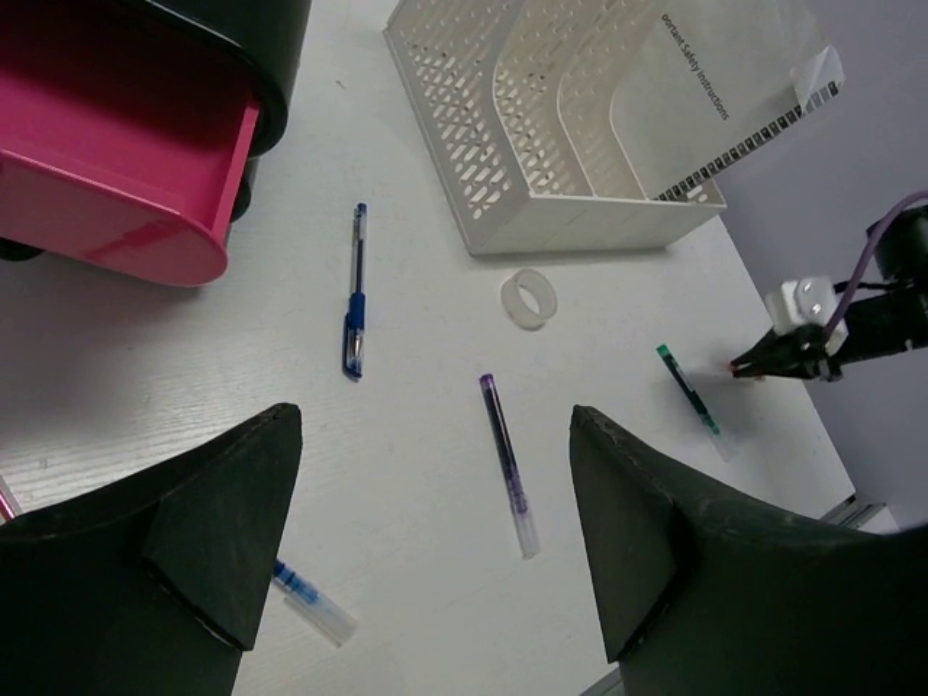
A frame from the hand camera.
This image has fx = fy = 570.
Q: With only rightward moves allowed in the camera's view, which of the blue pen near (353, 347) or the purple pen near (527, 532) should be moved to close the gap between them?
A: The blue pen.
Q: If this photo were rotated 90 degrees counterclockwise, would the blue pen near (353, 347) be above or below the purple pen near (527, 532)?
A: Below.
